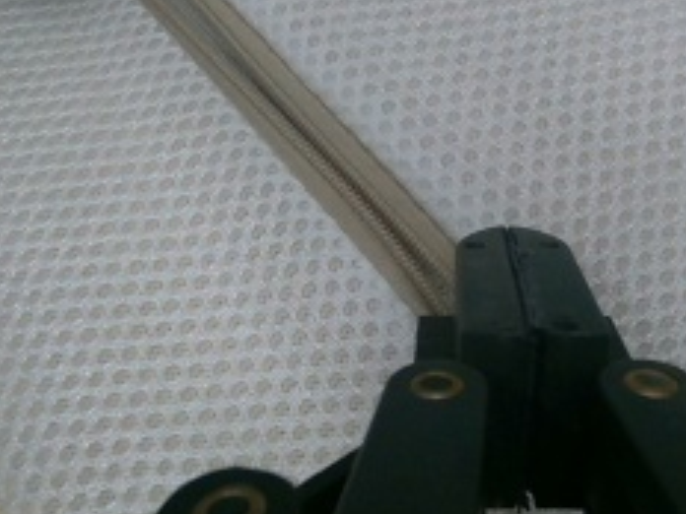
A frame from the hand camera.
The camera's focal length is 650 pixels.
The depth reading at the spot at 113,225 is 13 cm.
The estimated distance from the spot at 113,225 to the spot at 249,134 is 3 cm.
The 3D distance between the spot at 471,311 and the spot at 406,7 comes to 8 cm.
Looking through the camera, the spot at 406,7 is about 13 cm away.
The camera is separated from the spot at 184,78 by 14 cm.
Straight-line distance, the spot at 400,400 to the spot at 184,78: 10 cm.
